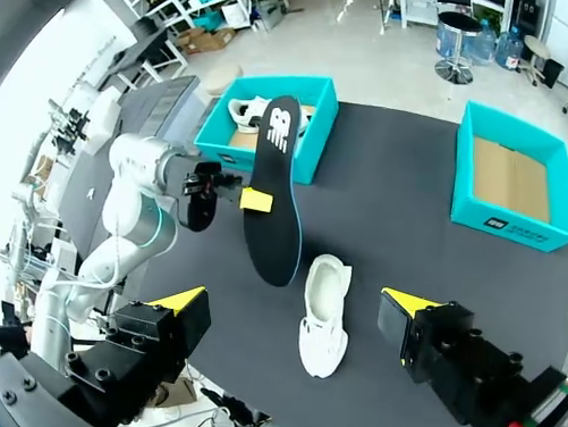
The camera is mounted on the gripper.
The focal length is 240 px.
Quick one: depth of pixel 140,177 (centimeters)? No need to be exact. Looks like 36 cm.
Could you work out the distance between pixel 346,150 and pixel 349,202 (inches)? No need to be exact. It comes to 7 in.
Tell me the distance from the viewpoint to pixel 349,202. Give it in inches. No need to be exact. About 24 in.
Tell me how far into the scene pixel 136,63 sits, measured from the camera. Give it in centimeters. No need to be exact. Close to 222 cm.
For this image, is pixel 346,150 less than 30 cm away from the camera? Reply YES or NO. NO
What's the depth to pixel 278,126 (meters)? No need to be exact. 0.30 m or so.
